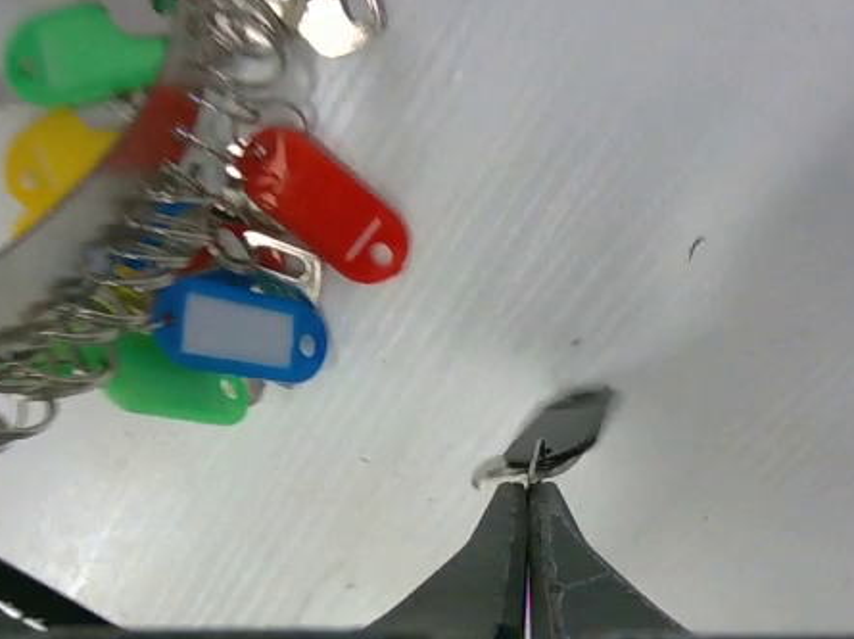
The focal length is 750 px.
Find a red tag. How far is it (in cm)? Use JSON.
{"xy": [298, 183], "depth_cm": 18.9}
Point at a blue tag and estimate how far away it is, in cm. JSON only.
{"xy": [221, 327], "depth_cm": 17.9}
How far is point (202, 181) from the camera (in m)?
0.185
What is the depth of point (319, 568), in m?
0.237
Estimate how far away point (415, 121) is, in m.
0.186
